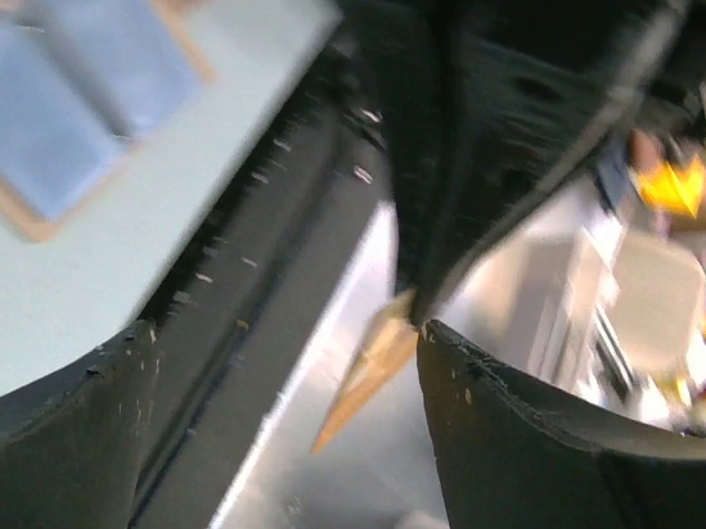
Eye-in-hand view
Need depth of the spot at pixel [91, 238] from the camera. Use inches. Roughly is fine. The depth is 12 in.
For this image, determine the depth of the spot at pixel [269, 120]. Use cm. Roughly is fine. That's 40 cm.
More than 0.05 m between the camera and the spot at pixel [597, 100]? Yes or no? yes
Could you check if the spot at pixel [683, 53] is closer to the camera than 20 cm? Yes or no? yes
